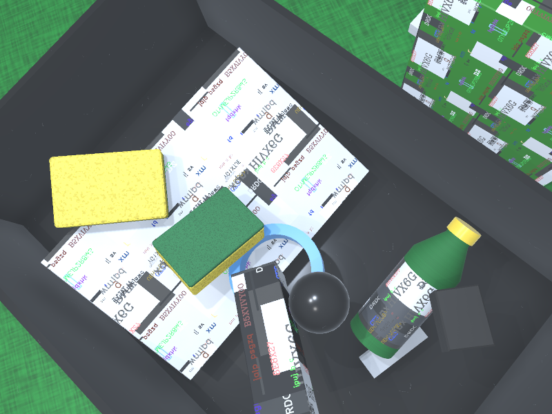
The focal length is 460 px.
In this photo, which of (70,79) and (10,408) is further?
(10,408)

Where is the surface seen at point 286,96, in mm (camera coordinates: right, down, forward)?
(11, -124, 518)

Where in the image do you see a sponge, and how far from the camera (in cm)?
(108, 188), 46.0 cm

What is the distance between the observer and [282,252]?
52.4 cm

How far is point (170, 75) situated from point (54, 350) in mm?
402

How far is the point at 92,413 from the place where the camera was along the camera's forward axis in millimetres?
569

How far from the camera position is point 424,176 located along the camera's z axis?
551 mm

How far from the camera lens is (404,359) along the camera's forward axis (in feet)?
1.758

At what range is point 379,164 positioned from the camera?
0.591 meters

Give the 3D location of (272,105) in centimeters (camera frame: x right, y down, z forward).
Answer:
(-0.4, -11.4, 51.5)

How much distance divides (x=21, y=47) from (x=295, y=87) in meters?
0.434

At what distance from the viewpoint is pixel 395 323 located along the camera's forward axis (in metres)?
0.463

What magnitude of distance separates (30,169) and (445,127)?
489 millimetres

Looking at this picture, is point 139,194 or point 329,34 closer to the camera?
point 139,194

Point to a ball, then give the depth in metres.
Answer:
(319, 302), 0.402 metres

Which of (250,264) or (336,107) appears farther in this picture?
(336,107)

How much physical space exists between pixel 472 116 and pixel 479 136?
36mm

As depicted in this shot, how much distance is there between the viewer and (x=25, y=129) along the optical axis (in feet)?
1.733

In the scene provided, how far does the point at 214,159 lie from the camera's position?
1.661 ft

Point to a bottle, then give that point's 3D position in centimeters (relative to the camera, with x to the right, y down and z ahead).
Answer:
[412,289], at (13.5, 8.1, 45.3)
